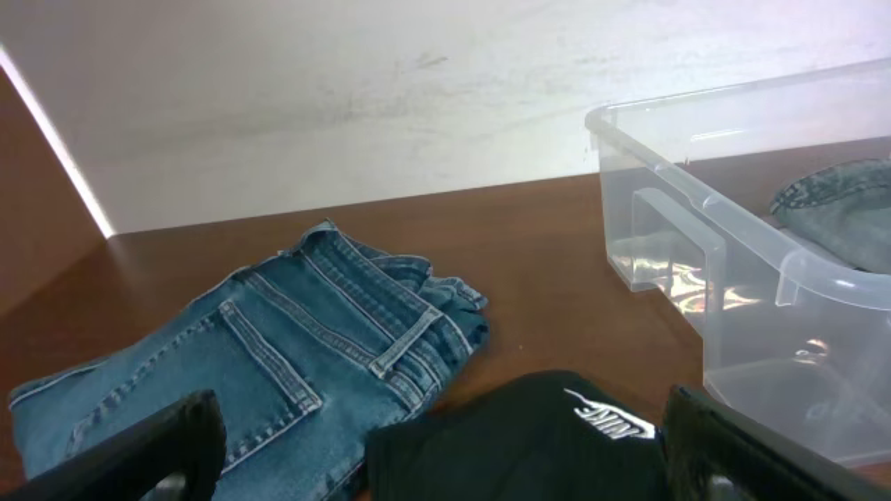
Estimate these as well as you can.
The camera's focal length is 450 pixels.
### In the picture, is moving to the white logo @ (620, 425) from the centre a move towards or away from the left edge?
Away from

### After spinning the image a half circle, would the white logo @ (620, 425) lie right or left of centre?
Left

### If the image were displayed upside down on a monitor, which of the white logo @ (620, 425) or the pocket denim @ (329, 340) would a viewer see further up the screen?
The white logo

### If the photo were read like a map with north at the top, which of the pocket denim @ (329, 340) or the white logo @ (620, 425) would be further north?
The pocket denim

